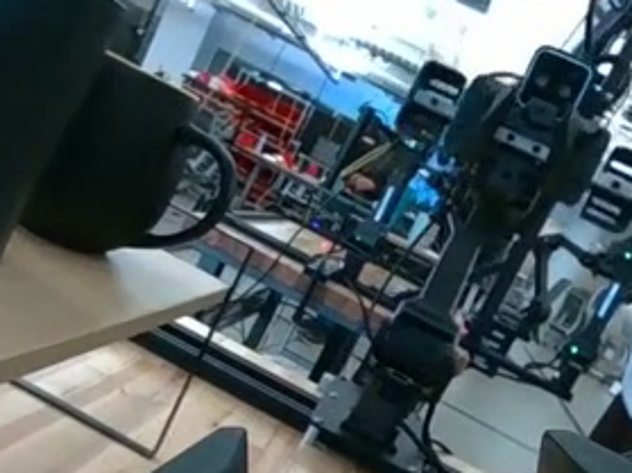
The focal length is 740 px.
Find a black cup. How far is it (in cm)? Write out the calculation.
Location: (105, 186)
Endpoints: (102, 251), (188, 95)
Apparent size = √((188 - 102)² + (251 - 95)²) = 178 px
Real size ≈ 10.4 cm
Distance from the camera = focal length · real size / apparent size = 740 · 10.4 / 178 = 43.2 cm
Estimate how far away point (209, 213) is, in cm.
43.3
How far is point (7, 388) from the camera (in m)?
0.56
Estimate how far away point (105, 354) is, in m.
0.71
